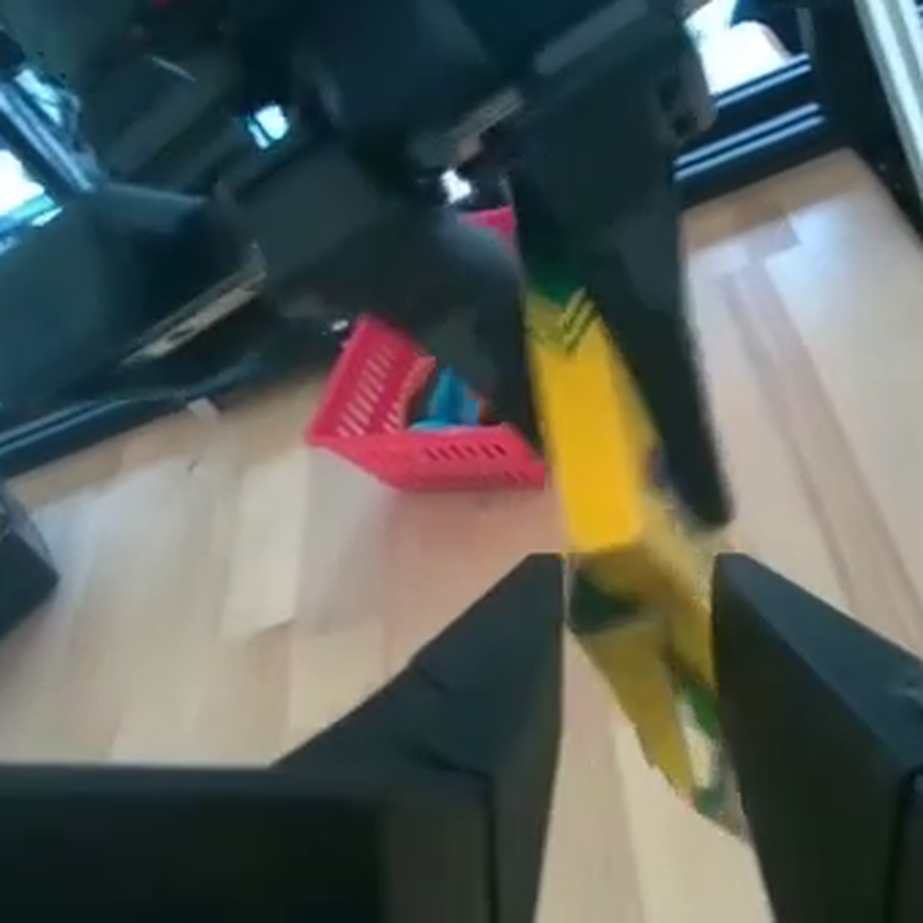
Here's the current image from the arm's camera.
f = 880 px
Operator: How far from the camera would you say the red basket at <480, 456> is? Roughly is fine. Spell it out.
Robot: fifteen inches
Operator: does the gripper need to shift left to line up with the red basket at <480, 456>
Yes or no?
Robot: yes
